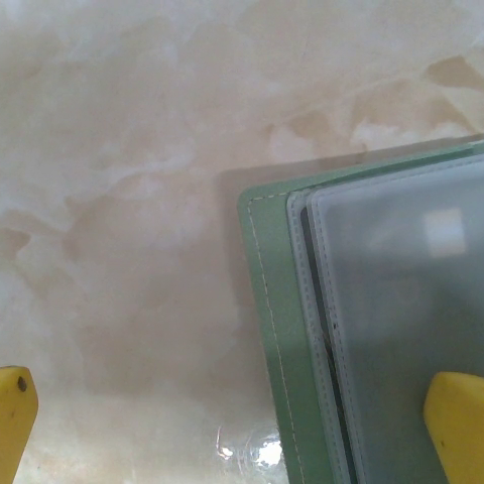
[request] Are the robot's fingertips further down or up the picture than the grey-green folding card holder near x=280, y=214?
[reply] down
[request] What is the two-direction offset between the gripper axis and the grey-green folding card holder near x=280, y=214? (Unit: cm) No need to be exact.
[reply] right 1 cm, up 3 cm
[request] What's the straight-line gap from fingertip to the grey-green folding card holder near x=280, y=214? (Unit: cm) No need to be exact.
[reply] 5 cm
